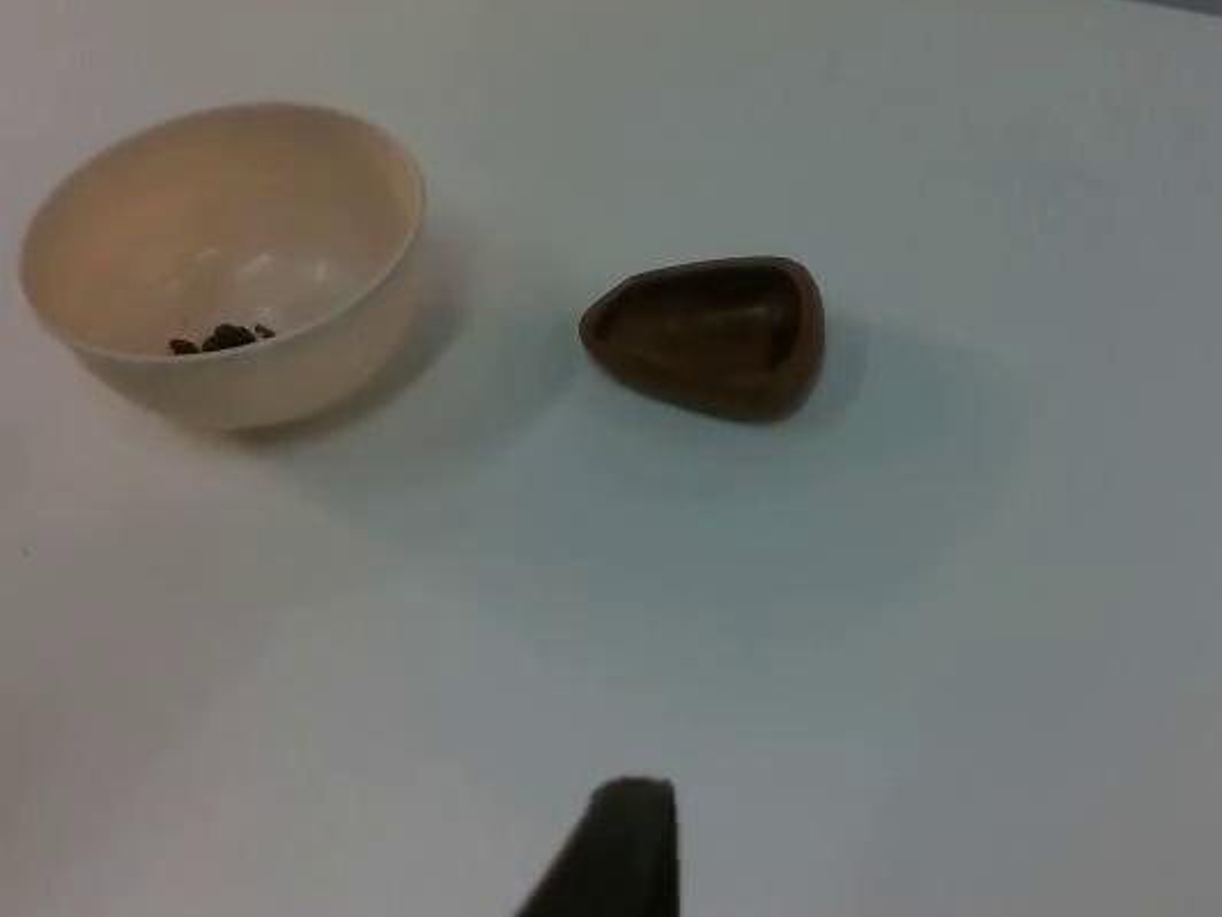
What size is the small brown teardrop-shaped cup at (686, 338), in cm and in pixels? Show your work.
True span ≈ 9.3 cm
Endpoints: (582, 338), (823, 338)
Span in the image = 823 − 582 = 241 px
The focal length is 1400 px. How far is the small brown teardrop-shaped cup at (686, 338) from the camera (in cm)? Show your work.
Distance = focal length × true span / span in the image = 1400 × 9.3 / 241 = 54.0 cm
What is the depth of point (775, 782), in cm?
43.2
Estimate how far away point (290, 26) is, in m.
0.728
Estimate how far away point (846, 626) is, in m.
0.469
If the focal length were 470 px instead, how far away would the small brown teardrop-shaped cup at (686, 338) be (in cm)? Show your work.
Distance = focal length × true span / span in the image = 470 × 9.3 / 241 = 18.1 cm
